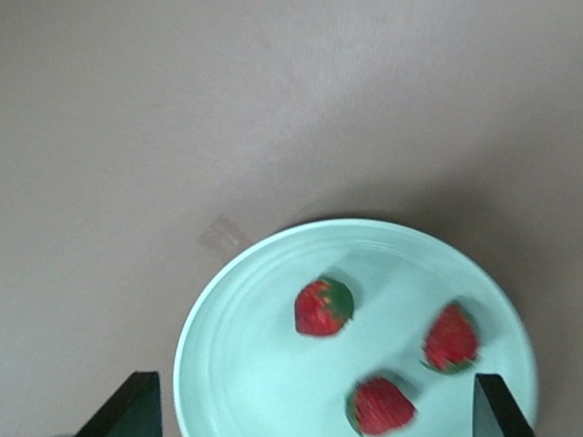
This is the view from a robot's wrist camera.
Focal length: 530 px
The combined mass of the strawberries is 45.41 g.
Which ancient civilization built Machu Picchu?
The Inca

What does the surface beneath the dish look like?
A plain greyish-beige surface

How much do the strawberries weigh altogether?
The strawberries weigh 45.41 g altogether.

How far away does the plate at pixel (232, 385) sit from the point where this was shot?
Estimated at 0.321 m.

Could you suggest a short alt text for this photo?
Three strawberries on a mint-green plate

Give me the range from the camera to the spot at (185, 378).
0.306 m from the camera.

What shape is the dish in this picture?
Round

